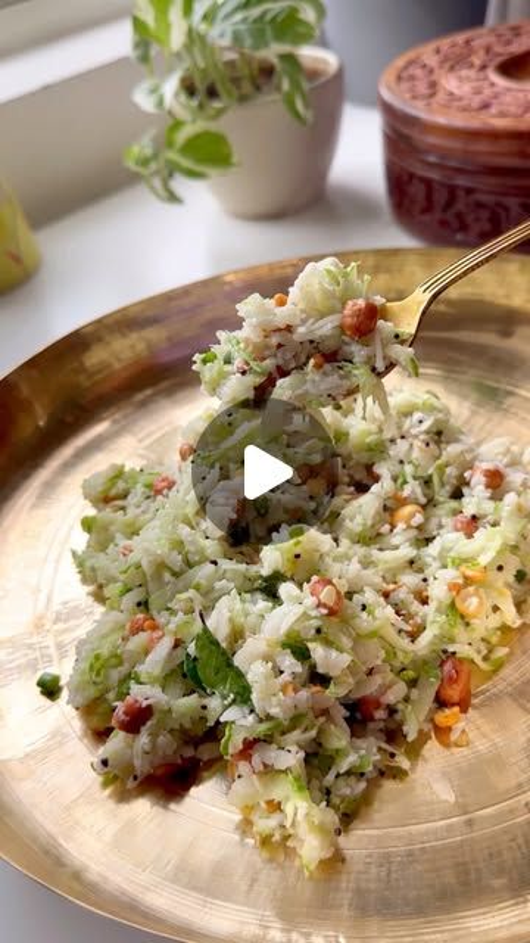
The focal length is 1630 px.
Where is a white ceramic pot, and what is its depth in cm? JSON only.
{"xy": [281, 146], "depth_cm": 91.3}
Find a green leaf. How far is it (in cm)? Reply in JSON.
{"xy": [220, 669], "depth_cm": 61.2}
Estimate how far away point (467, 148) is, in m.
0.82
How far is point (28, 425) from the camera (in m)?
0.73
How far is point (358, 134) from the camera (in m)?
1.08
